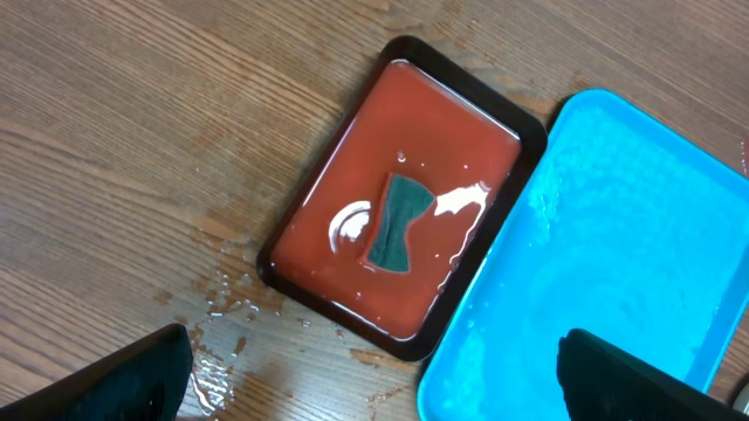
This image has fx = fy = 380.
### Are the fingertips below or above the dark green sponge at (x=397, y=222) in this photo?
In the photo, the fingertips are below the dark green sponge at (x=397, y=222).

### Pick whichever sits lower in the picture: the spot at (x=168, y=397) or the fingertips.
The spot at (x=168, y=397) is lower in the picture.

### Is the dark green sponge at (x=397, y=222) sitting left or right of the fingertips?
I'm going with right.

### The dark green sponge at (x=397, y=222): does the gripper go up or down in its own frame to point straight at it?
Go down.

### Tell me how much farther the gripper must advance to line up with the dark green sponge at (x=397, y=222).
271mm or so.

